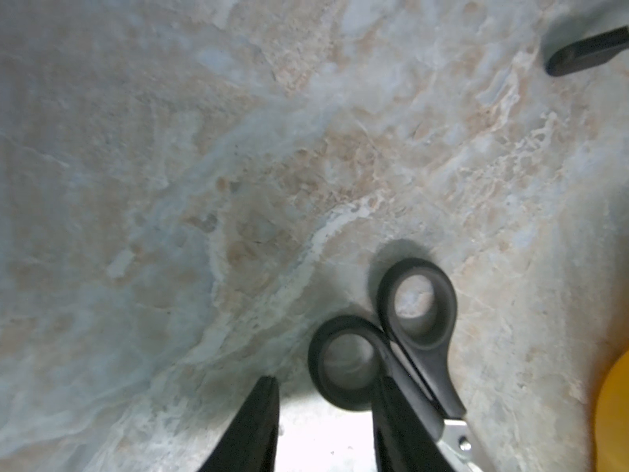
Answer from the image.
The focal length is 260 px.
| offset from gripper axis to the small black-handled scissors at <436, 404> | Right by 0.046 m, down by 0.018 m |
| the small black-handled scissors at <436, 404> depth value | 0.110 m |
